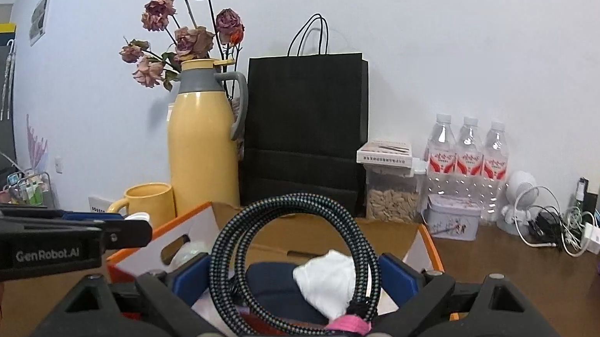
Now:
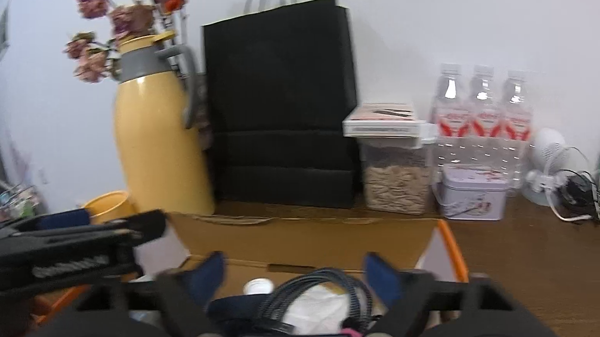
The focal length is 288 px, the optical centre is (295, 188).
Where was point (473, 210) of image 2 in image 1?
[451, 230]
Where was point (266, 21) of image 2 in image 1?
[303, 64]
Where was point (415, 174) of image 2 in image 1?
[407, 198]
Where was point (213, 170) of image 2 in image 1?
[241, 180]
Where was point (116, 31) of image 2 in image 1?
[178, 48]
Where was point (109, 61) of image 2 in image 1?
[164, 71]
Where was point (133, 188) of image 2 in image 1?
[178, 181]
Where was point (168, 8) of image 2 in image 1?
[233, 40]
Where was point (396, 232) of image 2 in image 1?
[389, 231]
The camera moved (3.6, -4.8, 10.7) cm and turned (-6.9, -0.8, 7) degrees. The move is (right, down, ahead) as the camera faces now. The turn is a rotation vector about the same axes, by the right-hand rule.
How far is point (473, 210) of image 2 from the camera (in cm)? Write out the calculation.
Match in image 1: (451, 230)
Lens distortion: too large to triangulate
Estimated depth ≈ 37.1 cm
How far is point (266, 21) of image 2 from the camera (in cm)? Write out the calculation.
Match in image 1: (303, 64)
Lens distortion: too large to triangulate
Estimated depth ≈ 39.6 cm
